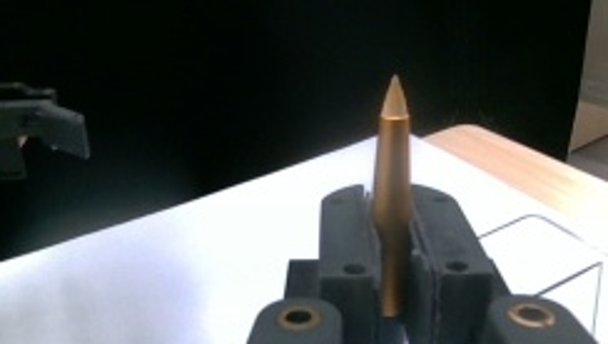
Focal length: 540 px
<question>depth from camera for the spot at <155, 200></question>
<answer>1.33 m</answer>
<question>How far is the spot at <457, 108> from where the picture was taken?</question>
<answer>1.54 m</answer>
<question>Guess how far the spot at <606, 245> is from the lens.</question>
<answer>0.39 m</answer>
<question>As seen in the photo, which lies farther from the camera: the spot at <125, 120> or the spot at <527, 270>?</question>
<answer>the spot at <125, 120></answer>
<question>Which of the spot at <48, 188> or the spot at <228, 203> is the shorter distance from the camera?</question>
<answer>the spot at <228, 203></answer>
